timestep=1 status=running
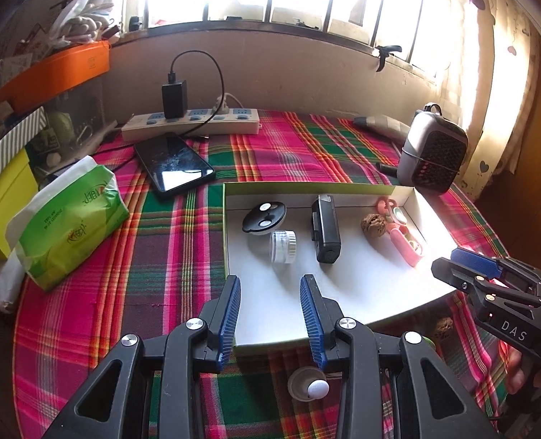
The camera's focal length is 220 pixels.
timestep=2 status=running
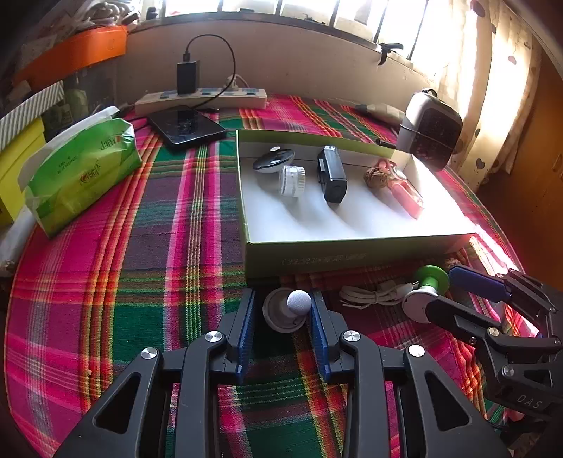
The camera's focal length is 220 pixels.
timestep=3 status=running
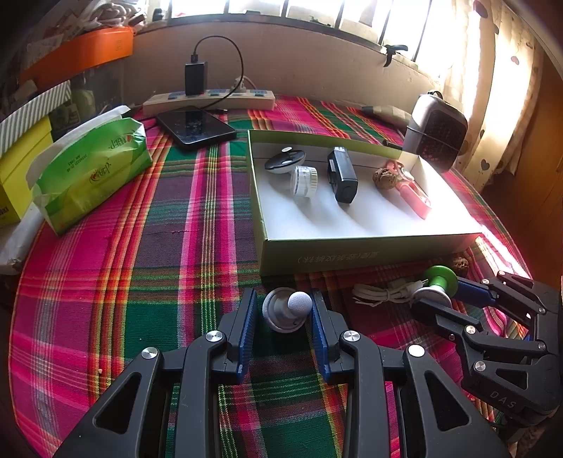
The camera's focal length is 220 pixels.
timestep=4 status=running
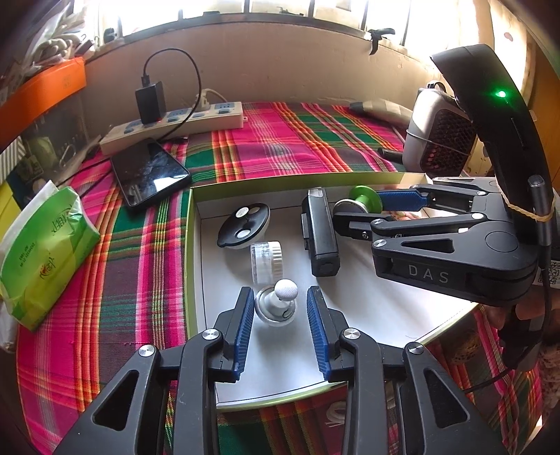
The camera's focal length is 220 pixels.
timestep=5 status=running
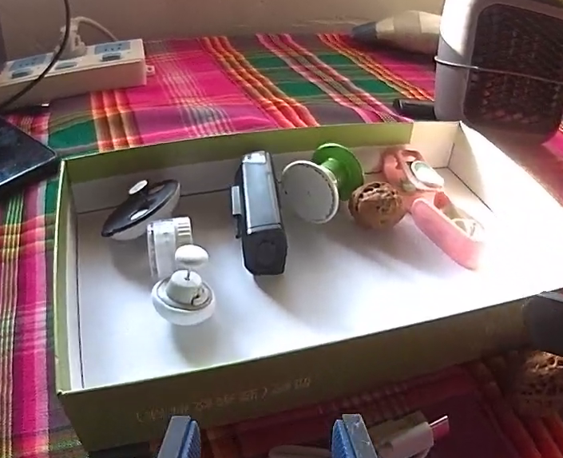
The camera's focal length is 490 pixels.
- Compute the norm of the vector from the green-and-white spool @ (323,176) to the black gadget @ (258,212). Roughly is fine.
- 4 cm
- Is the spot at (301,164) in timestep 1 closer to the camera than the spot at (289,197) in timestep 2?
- No
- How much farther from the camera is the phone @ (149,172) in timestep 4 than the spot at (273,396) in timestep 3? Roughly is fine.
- 11 cm
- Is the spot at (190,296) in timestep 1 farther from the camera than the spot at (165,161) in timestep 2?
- No
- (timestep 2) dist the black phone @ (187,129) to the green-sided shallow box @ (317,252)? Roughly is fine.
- 24 cm
